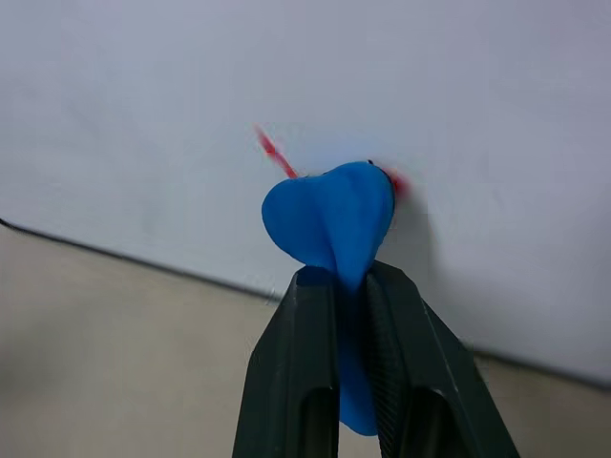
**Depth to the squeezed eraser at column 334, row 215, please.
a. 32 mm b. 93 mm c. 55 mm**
b

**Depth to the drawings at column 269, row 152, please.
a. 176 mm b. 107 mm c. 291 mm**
b

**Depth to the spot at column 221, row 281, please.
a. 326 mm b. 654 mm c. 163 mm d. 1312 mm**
c

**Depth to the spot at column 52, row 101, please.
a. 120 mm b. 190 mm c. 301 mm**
a

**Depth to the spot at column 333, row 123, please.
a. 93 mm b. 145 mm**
a

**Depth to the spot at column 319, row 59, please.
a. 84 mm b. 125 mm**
a

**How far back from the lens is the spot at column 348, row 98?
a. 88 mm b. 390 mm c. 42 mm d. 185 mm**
a

